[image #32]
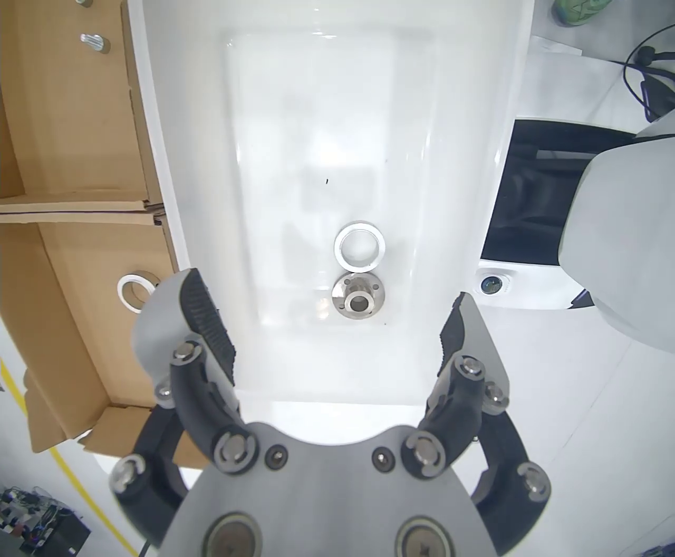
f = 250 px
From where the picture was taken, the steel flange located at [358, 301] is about 0.263 m away.
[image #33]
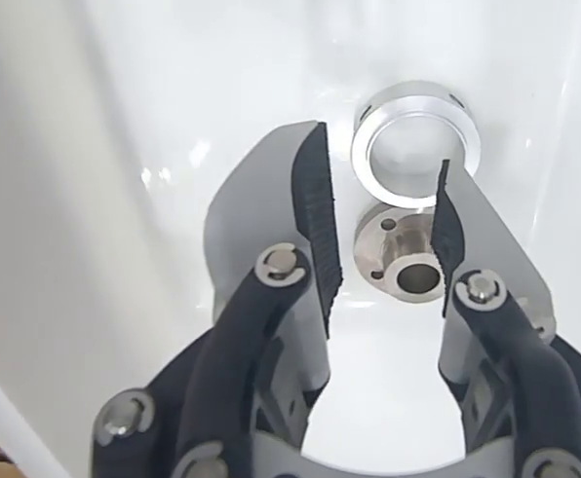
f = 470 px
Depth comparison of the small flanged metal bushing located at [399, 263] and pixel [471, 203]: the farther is the small flanged metal bushing located at [399, 263].
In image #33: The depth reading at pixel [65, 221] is 0.217 m.
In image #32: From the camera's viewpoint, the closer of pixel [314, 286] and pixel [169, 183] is pixel [169, 183].
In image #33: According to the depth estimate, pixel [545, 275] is 0.216 m from the camera.
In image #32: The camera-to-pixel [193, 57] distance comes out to 0.196 m.
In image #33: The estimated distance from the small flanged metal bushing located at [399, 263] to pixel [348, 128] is 0.059 m.
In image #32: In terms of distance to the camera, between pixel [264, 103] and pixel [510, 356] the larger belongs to pixel [510, 356].
